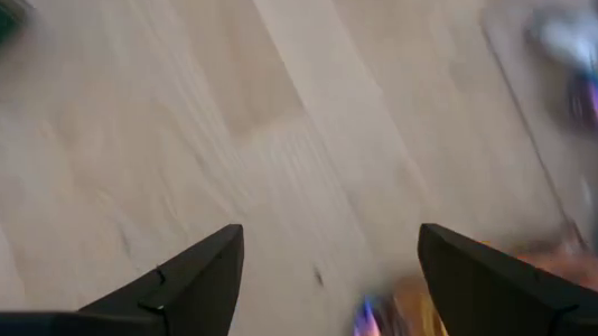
Measure how far the point at column 476, row 106 and the point at column 544, row 154 are from each other. (in inches)
Answer: 2.0 in
Please tell me the depth of the point at column 544, row 154 as seen from the camera. (in inches)
Answer: 8.7 in
How far do you reckon the point at column 259, row 234 is from the point at column 246, row 210 in inches?
Answer: 0.6 in
Estimate depth: the point at column 399, row 47. (in inches)
Answer: 9.1 in
distance from camera to the point at column 246, row 210 in inches?
Answer: 8.2 in
Measure the point at column 525, row 227 to the point at column 399, row 47, straight line. (in inches)
Answer: 5.3 in
What distance separates the point at column 466, row 109 from the camera in inches?
Answer: 8.9 in
